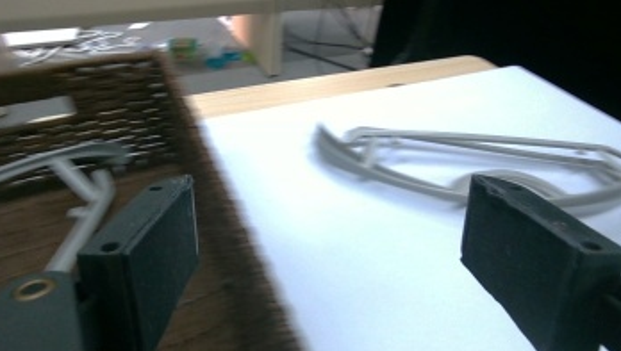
- camera range to the spot at pixel <498, 280>: 9 centimeters.
- more distant: the spot at pixel <507, 11> or the spot at pixel <459, 72>: The spot at pixel <507, 11>.
- the basket wall at <225, 225> range from camera: 23 centimeters.
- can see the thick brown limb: 0.
